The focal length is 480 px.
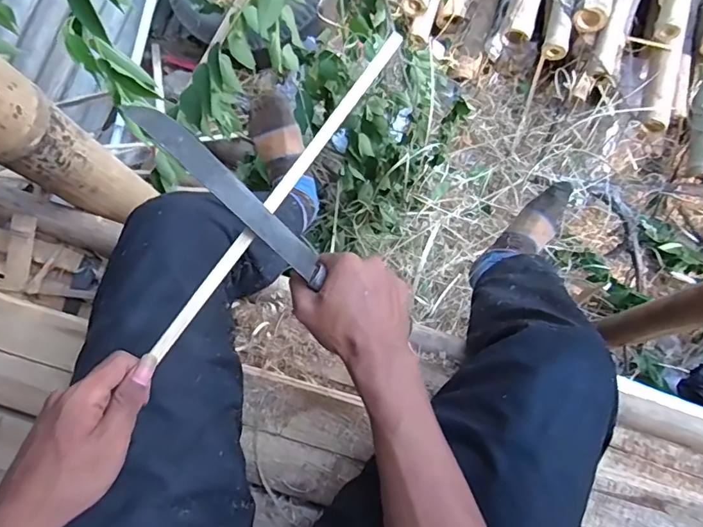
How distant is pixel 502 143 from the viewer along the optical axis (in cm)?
130.4

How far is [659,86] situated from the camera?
1.211m

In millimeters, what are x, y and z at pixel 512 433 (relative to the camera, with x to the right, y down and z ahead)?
(125, 132, 374)

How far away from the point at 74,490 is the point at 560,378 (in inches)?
14.07

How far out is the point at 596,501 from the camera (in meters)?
0.438

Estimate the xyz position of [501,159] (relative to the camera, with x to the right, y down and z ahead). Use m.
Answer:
(0.402, -0.277, 1.290)

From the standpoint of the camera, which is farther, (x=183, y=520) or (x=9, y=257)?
(x=9, y=257)

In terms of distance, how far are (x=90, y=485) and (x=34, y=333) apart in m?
0.260

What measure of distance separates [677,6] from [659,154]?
352 mm

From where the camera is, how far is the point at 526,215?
2.585ft

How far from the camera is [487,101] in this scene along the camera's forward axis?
1.347 m

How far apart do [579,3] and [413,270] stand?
2.443 feet

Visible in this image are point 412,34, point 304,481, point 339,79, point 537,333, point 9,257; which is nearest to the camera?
point 537,333

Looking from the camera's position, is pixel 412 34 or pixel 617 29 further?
pixel 412 34

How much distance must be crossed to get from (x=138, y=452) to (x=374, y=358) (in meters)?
0.200

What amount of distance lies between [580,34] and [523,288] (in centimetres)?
89.4

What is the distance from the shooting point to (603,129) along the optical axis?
1.261 meters

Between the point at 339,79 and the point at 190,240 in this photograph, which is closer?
the point at 190,240

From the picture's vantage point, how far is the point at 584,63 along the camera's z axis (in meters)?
1.187

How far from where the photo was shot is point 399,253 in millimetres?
1156

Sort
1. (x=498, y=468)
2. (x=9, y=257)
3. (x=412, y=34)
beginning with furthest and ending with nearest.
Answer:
(x=412, y=34)
(x=9, y=257)
(x=498, y=468)

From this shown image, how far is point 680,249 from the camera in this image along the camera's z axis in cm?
120.1

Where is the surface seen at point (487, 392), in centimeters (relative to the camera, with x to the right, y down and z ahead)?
(11.5, 11.0, 40.9)
